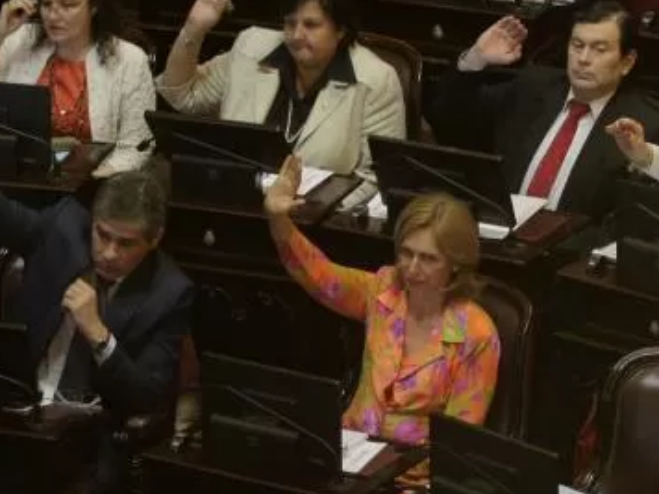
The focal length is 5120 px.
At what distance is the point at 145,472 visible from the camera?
1135cm

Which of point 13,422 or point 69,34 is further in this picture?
point 69,34

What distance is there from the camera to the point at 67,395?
12274 millimetres

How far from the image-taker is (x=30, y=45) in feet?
47.7

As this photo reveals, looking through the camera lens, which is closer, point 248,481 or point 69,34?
point 248,481

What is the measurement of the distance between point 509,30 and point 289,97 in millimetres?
638

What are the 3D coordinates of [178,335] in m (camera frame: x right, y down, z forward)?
(-0.36, 0.21, 12.25)

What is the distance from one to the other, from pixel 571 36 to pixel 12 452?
2894mm

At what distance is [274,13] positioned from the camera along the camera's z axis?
1543 cm

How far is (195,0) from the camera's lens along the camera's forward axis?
15.4m

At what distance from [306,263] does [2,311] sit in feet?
3.63

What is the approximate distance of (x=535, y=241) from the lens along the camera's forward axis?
12.7 metres

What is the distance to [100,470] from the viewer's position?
1192 centimetres

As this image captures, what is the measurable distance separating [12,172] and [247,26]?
2005 mm

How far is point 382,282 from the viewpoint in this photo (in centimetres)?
1205

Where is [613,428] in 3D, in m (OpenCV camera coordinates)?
(0.65, 0.41, 11.61)

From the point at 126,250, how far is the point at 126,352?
0.79ft

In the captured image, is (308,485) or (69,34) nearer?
(308,485)

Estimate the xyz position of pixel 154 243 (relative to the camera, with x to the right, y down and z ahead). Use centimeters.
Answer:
(-42, -1, 1224)

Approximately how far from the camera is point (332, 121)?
553 inches

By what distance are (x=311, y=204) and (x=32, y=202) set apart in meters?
0.88
